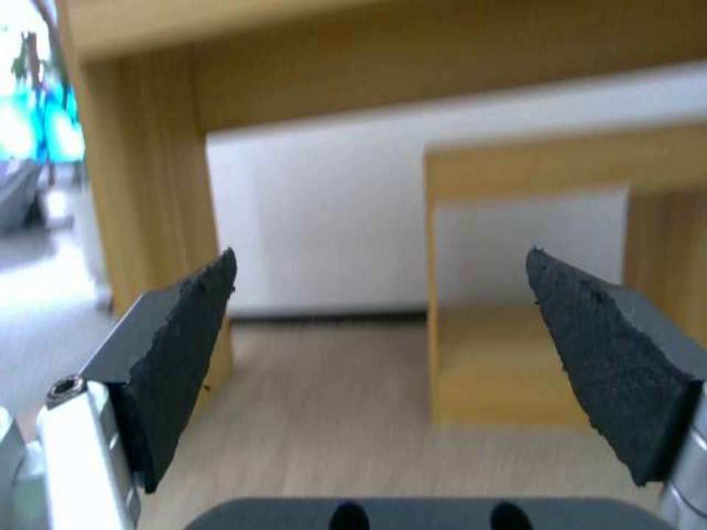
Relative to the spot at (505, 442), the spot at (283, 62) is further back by 19.0 centimetres.
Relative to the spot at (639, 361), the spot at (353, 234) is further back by 120.9 centimetres.
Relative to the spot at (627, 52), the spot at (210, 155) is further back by 57.7 centimetres.
